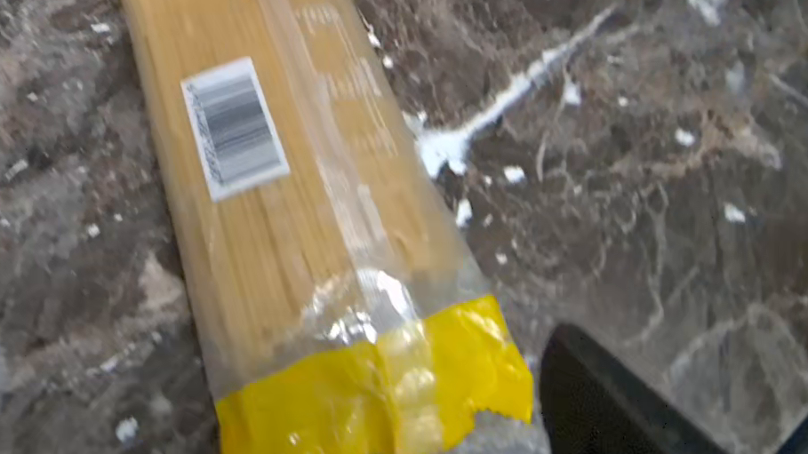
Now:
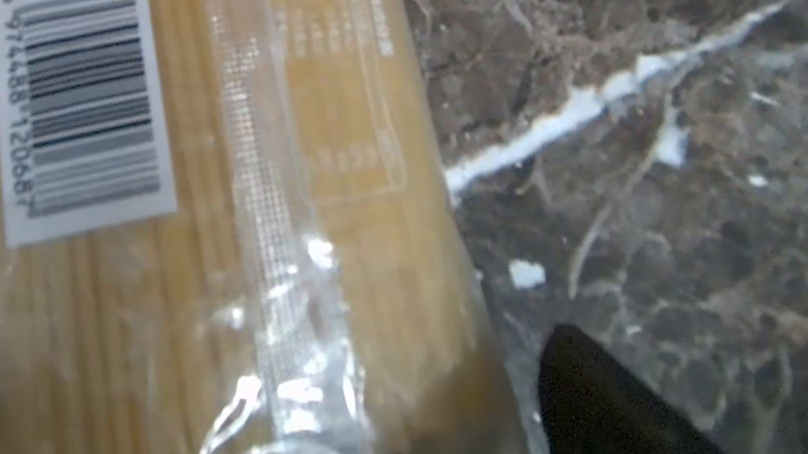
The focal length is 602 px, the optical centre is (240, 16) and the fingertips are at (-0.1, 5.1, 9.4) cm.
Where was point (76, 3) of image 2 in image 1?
[223, 85]
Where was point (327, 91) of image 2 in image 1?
[350, 113]
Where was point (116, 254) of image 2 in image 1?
[265, 194]
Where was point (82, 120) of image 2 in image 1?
[237, 137]
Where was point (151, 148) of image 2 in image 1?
[272, 145]
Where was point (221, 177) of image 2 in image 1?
[309, 156]
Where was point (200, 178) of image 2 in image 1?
[298, 156]
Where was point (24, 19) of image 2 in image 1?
[199, 96]
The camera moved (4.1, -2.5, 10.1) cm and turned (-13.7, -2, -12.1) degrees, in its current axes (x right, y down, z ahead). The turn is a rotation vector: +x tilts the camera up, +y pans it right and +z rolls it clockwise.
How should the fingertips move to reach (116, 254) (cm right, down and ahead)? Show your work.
In image 1: (265, 194)
Lens distortion: small
With the camera's turn undone = (265, 194) rotated by (13.7, 2, 12.1) degrees = (263, 50)
Shift in y = 50 - 254 = -204 px
Pixels from centre = 50 - 16 = 34 px
Depth = (focal length * move down - pixels from centre * move ahead) / shift = (602 * (-2.5) - 34 * 10.1) / (-204) = (-1505 - 343.4) / (-204) = -1848.4 / (-204) = 9.1 cm
Right of the camera: about -1.9 cm
Down from the camera: about 3.4 cm
From the fingertips = (right, down, depth) - fingertips = (-1.9, 3.4, 9.1) - (-0.1, 5.1, 9.4) = (-1.8, -1.7, -0.3) cm
Between the fingers? maybe
